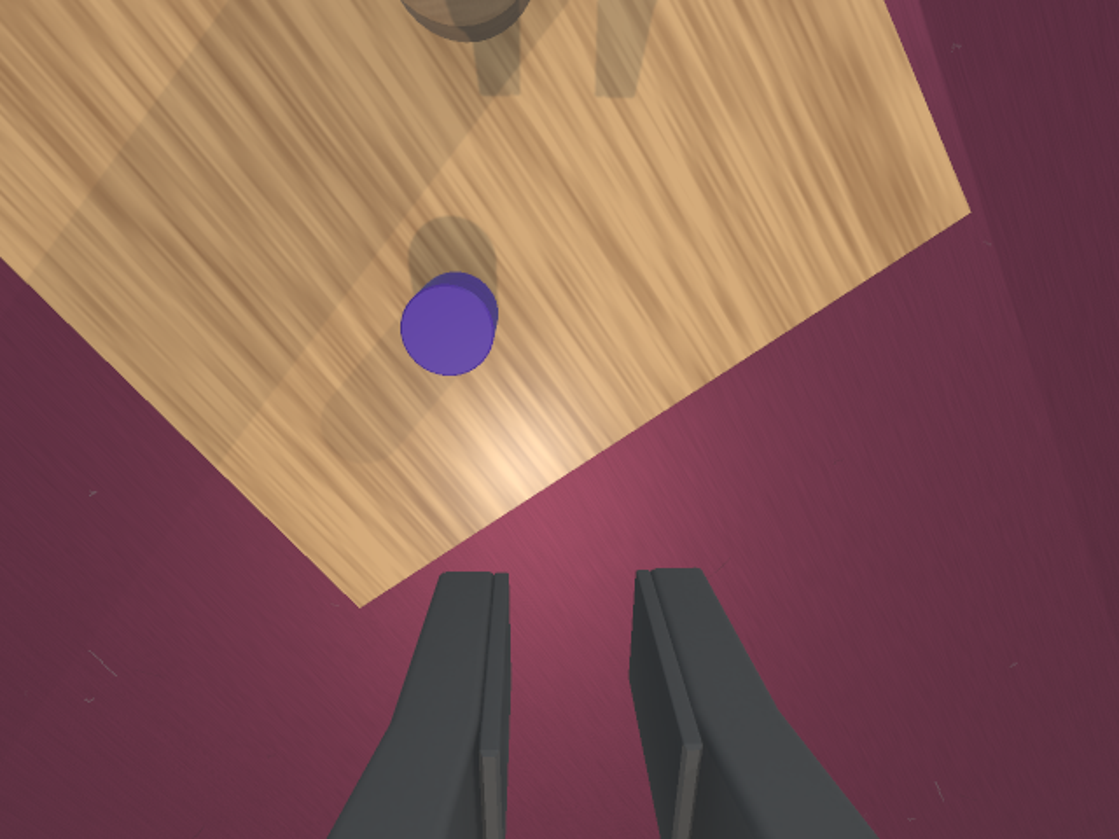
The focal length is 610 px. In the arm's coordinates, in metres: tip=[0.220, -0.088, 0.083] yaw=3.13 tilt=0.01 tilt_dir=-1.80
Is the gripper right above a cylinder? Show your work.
Cylinder: at (450, 324)
Going straight down, the gripper lands at: (545, 364)
Gap right in the picture: about -0.035 m
Gap up in the picture: about 0.026 m
Picture right, in the arm's axes = (cos(yaw), sin(yaw)) = (cos(3.13), sin(3.13)) = (-1.000, 0.012)
Picture up, in the arm's axes = (-sin(yaw), cos(yaw)) = (-0.012, -1.000)
Move = gap right * picture right + gap up * picture up = -0.035 * (-1.000, 0.012) + 0.026 * (-0.012, -1.000) = (0.035, -0.026) m
New position = tip + move = (0.220, -0.088) + (0.035, -0.026) = (0.255, -0.114) m
Distance to move = sqrt(0.035^2 + (-0.026)^2) = 0.044 m
Lined up (within 0.02 m)? 0.044 >= 0.02, so no
